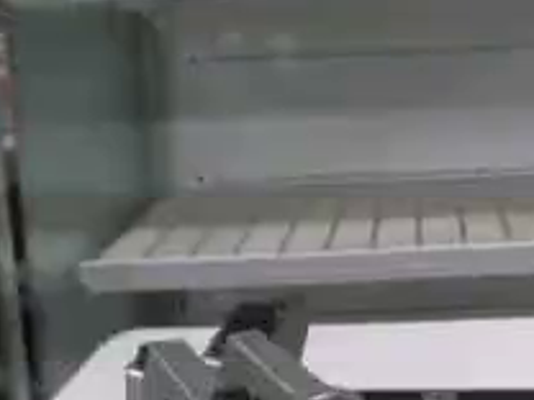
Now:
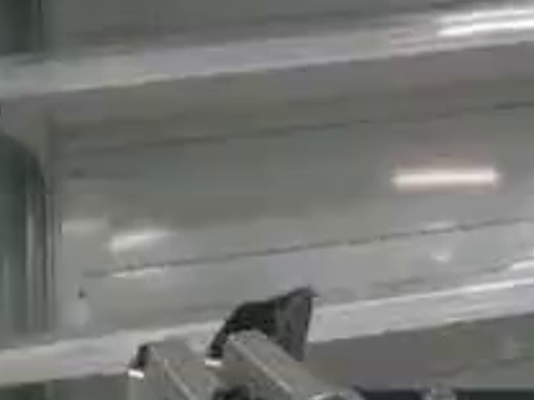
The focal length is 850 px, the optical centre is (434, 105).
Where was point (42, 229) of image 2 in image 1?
out of view
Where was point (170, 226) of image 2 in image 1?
out of view
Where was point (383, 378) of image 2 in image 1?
[474, 34]
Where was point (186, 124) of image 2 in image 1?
out of view
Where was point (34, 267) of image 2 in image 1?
out of view
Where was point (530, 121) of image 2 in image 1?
out of view
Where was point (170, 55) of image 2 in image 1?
out of view
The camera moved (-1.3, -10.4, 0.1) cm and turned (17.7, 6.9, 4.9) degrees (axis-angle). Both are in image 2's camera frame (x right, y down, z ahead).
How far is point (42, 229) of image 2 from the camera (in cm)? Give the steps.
Same point in image 1: out of view, so can't triangulate
Depth by eye ≈ 133.9 cm
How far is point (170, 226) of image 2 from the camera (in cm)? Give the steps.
Same point in image 1: out of view, so can't triangulate
Depth by eye ≈ 137.7 cm
